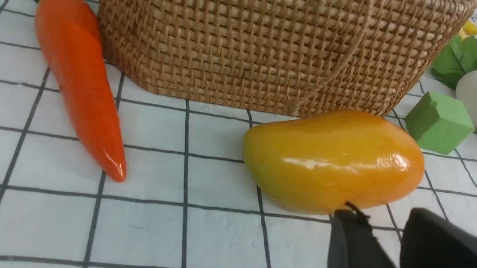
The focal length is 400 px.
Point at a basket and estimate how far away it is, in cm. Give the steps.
Position in the image: (277, 38)
Edge pixels: (103, 44), (445, 44)
Size in pixels = 445 - 103 = 342 px
Physical size ~ 24.5 cm
Depth = focal length * physical size / size in pixels = 400 * 24.5 / 342 = 28.7 cm
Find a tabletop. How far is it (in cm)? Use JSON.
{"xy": [6, 149], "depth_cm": 23.7}
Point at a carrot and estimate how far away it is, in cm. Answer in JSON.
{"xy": [81, 87], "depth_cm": 26.1}
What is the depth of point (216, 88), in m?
0.300
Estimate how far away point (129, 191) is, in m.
0.241
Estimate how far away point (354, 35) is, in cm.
25.8
